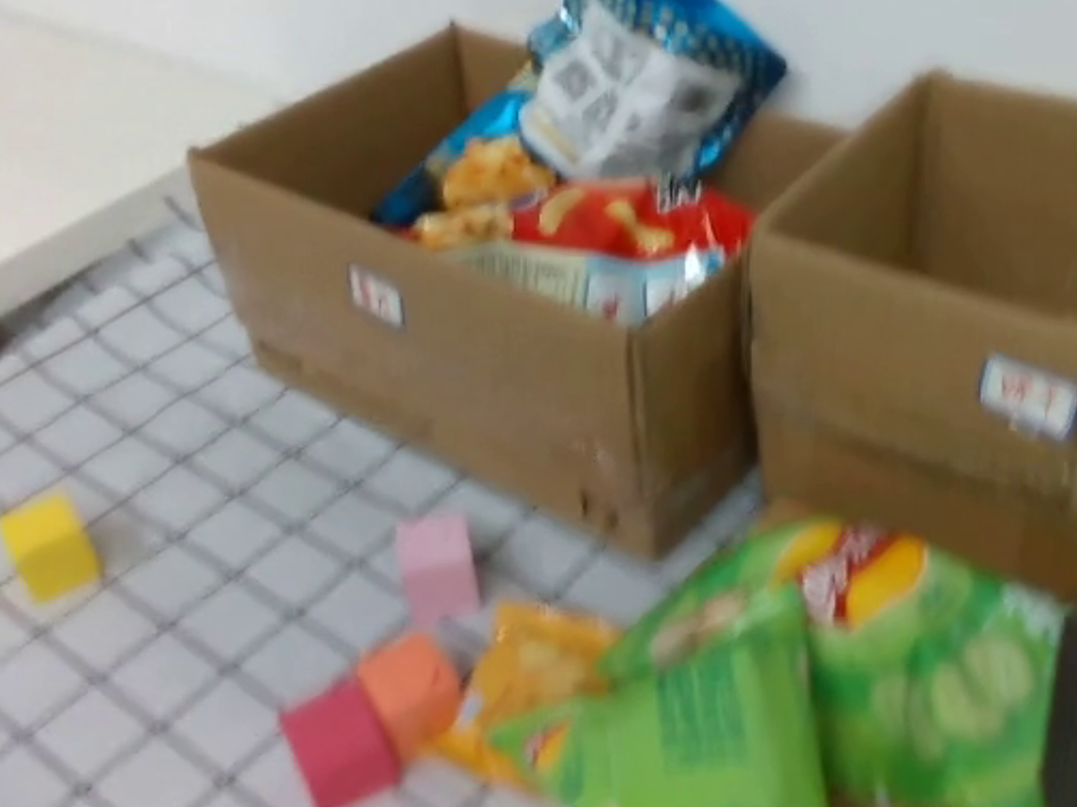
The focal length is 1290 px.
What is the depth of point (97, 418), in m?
0.758
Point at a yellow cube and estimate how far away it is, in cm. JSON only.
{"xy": [48, 546], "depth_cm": 63.5}
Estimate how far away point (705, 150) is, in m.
0.712
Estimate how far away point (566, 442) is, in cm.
60.9
